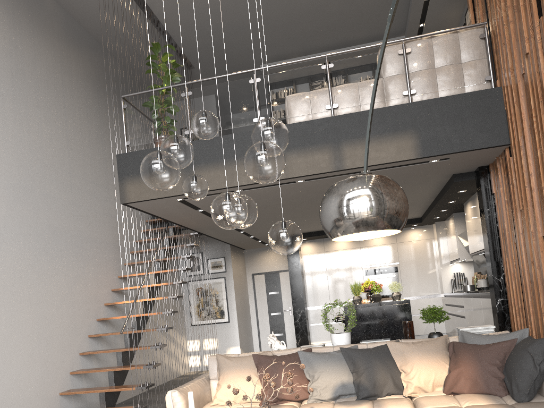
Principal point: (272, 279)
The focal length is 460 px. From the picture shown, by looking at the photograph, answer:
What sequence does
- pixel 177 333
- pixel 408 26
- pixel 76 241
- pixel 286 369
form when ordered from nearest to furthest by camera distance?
pixel 286 369 < pixel 76 241 < pixel 408 26 < pixel 177 333

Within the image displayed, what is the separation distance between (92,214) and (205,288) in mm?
3512

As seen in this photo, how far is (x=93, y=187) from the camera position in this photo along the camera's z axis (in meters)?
7.17

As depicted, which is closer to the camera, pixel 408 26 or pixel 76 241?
pixel 76 241

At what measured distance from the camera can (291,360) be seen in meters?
4.37

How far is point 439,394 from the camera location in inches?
155

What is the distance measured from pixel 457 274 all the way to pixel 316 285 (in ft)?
9.06

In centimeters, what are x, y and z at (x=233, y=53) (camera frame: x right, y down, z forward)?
(-71, -418, 859)

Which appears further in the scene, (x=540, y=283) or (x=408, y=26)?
(x=408, y=26)

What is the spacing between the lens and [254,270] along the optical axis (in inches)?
439

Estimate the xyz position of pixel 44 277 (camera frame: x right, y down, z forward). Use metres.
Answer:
(-2.85, -0.03, 5.83)

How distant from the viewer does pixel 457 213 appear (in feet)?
26.8

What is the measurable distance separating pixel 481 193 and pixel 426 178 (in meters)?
0.68

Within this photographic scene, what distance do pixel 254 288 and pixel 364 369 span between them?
23.4 ft

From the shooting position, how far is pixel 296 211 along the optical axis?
7.06 m

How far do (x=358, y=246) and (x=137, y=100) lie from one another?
5.47 meters

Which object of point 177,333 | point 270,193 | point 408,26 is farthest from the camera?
point 177,333

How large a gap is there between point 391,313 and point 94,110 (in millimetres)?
5588

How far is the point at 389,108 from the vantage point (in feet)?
16.2

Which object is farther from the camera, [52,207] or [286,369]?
[52,207]

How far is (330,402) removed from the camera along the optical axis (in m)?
3.99

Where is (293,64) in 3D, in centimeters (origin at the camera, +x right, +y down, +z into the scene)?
(41, -407, 881)

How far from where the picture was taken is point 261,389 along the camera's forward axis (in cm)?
428
